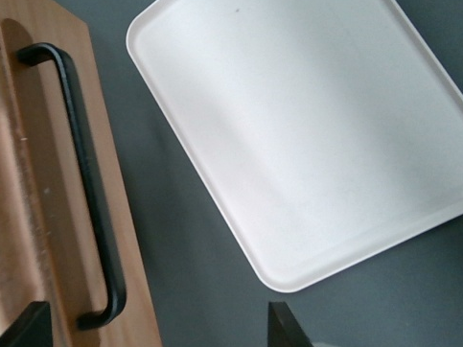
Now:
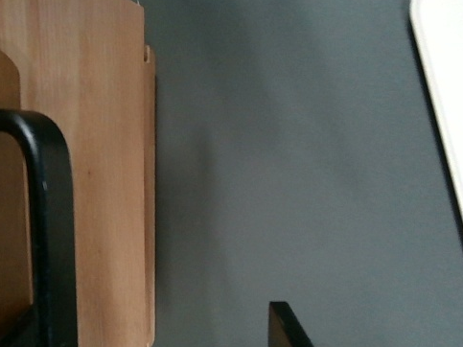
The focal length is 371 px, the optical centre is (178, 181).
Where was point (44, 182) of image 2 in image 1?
moved
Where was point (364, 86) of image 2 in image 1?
[120, 101]
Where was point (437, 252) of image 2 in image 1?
[190, 190]
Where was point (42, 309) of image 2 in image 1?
on the gripper
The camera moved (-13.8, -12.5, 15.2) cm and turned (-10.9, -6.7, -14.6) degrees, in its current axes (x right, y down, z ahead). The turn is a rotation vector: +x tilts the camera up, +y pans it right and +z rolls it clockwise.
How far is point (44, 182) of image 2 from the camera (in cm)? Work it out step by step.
In image 1: it moved, so can't triangulate
Depth by eye ≈ 10.7 cm
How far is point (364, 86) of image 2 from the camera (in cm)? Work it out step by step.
In image 1: (120, 101)
Lens distortion: small
Without the rotation = (120, 101) rotated by (10.9, 6.7, 14.6) degrees = (194, 17)
Parallax in x = 194 - 364 = -170 px
Pixels from centre = 194 - 178 = 16 px
Depth = (focal length · move right - pixels from centre · move ahead) / parallax = (371 · (-13.8) - 16 · 15.2) / (-170) = (-5119.8 - 243.2) / (-170) = -5363 / (-170) = 31.5 cm
